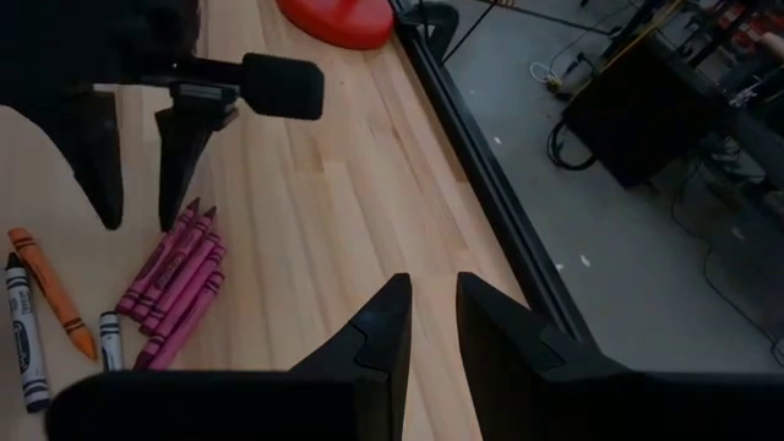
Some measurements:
Tell me the gap between the fingertips and the silvery grey crayon @ (22, 317). Report lengths in inches.
Answer: 9.2
The orange crayon @ (22, 240) — left of the gripper or not? (Y/N)
Answer: Y
Is the gripper more to the left than the magenta crayon @ (142, 281) is? (Y/N)
Answer: N
The orange crayon @ (22, 240) is how far from the camera? Report lengths in inches.
Answer: 9.0
Going 2in along the direction the fingers point: short of the magenta crayon @ (142, 281) still? (Y/N)
Answer: Y
